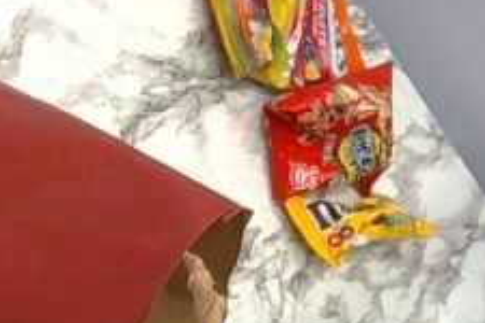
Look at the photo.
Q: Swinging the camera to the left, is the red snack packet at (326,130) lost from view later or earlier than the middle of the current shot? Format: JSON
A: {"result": "earlier"}
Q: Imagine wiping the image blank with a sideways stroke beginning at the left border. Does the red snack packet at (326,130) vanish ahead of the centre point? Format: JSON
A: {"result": "no"}
